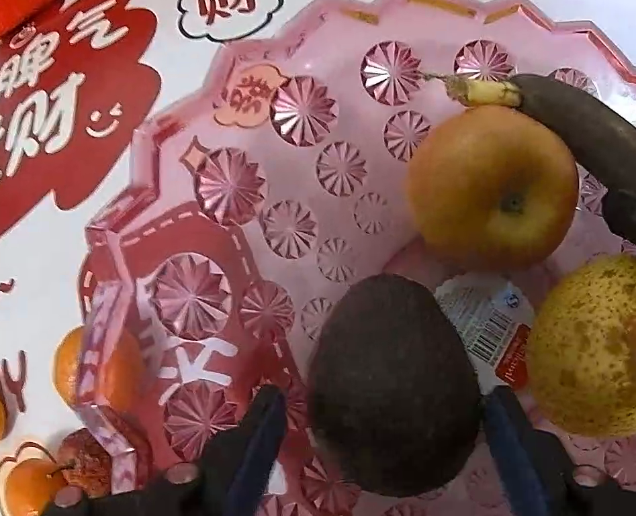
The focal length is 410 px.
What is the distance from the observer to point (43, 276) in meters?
0.191

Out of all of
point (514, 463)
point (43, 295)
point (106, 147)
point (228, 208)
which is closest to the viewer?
point (514, 463)

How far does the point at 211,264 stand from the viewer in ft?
0.464

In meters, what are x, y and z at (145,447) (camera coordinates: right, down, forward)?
(-0.051, 0.052, 0.101)

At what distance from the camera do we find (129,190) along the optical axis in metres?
0.123

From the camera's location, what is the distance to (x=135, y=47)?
0.807ft

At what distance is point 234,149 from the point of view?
0.480 ft

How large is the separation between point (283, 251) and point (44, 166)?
7.18 inches

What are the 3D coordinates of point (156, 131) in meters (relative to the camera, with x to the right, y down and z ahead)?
(-0.055, -0.043, 0.128)

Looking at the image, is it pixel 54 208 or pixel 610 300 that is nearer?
pixel 610 300

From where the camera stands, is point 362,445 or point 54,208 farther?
point 54,208

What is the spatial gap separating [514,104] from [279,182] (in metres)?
0.093

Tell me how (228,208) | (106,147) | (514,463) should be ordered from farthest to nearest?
(106,147)
(228,208)
(514,463)

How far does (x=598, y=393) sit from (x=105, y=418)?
0.478 ft

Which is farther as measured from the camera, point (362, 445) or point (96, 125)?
point (96, 125)

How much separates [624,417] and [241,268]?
5.60 inches

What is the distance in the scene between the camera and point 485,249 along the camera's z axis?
5.22 inches

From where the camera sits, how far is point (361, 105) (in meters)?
0.164

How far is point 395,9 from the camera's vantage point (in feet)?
0.488

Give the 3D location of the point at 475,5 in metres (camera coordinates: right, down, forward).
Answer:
(0.064, -0.113, 0.147)

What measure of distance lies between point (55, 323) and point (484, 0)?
0.340m

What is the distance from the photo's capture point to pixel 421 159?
135 millimetres

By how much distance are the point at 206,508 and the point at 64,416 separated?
146 mm
